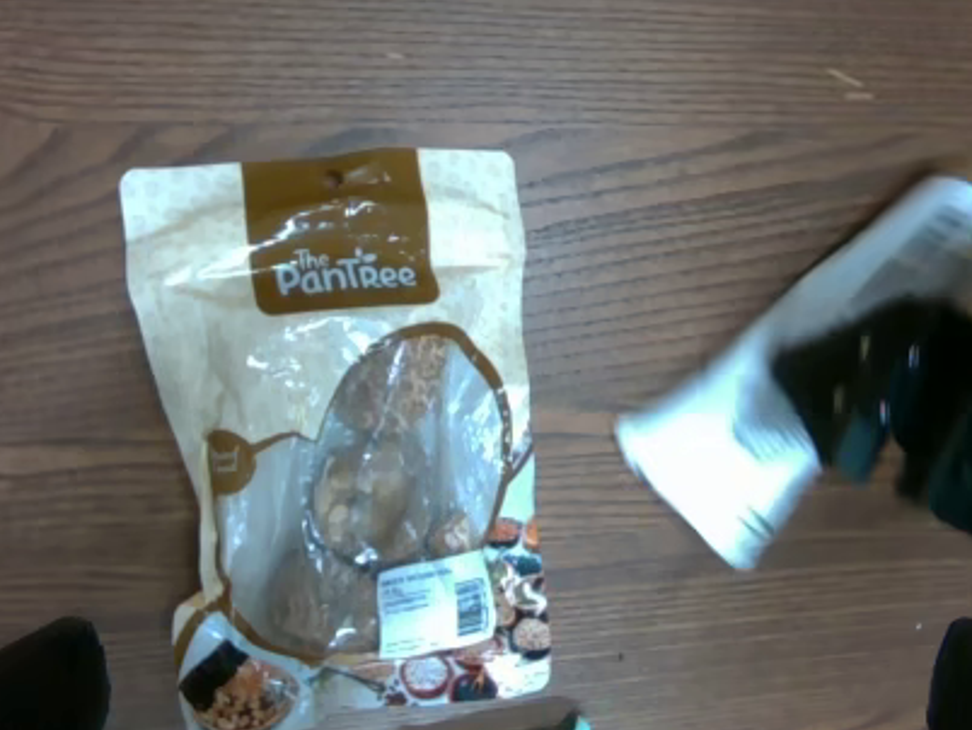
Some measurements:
### Is the package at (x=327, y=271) closer to the image's left edge than to its right edge?
Yes

### Scanning this image left to right, as in English, would you reach the package before or after the centre?
Before

